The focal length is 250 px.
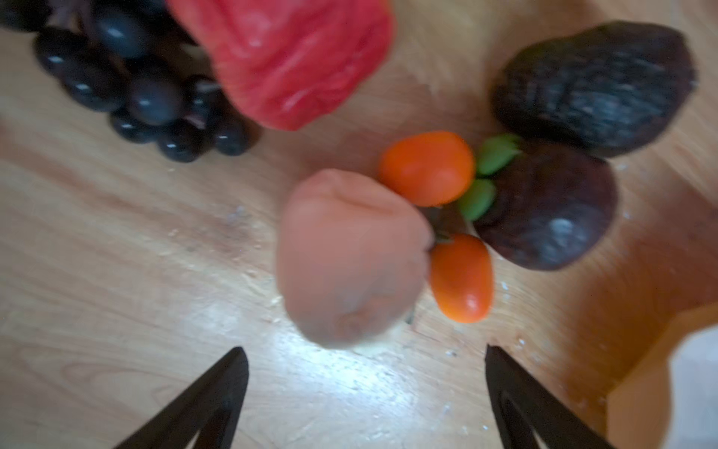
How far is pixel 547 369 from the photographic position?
0.595 ft

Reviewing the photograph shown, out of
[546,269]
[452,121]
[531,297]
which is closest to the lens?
[546,269]

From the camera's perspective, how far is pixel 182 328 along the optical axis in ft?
0.442

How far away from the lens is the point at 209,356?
139 mm

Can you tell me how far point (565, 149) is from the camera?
0.348ft

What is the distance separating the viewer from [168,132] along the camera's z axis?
10.8 centimetres

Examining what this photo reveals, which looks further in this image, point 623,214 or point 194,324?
point 623,214

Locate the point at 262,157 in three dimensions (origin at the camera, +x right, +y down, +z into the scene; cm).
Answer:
(-5.4, -2.9, 13.3)

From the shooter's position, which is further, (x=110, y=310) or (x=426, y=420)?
(x=426, y=420)

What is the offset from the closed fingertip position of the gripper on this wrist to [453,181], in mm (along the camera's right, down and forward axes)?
(39, -65, 16)

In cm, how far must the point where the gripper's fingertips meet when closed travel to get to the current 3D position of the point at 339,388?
7.9

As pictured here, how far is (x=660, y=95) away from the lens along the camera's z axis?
4.14 inches

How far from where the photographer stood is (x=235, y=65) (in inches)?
3.08

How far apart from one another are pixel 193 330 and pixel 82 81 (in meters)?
0.113

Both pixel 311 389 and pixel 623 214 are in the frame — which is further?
pixel 623 214

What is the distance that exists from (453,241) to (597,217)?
57mm

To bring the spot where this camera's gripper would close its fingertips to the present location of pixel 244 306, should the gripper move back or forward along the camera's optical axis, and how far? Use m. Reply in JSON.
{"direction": "forward", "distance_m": 0.045}

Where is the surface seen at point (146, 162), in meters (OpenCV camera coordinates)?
(-0.108, -0.024, 0.123)

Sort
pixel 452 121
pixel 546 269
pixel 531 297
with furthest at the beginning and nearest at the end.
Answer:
1. pixel 531 297
2. pixel 452 121
3. pixel 546 269

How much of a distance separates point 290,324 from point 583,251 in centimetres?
14.9

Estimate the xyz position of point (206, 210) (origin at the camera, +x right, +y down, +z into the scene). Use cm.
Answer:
(-8.3, -0.3, 13.0)

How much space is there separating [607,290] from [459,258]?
5.80 inches

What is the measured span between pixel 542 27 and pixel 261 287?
21.9 cm

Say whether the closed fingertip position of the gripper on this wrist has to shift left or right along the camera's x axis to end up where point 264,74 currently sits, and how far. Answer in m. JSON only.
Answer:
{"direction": "left", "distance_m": 0.031}

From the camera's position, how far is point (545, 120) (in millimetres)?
121

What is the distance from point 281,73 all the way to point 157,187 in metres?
0.094

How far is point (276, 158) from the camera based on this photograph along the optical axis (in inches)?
5.27
